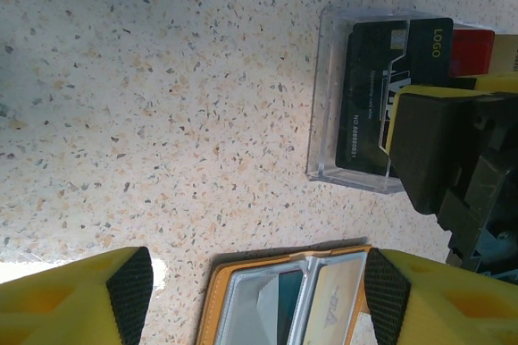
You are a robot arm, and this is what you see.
Q1. left or right for the beige credit card at pixel (x=514, y=49)
A1. right

Q2. Approach-axis distance from fingertips to the beige credit card at pixel (x=514, y=49), please. (in millimeters) Number only.
A2. 158

Q3. Ignoring left-right and up-down, how far ahead of the fingers along the gripper's axis is the black credit card at pixel (x=389, y=57)? (in millimeters) Number only.
A3. 134

Q4. how to center the jaws on the black credit card at pixel (x=389, y=57)? left or right, up or down, how much
(in millimeters) Number only. Use signs: + is left and up.
A4. [-75, 23]

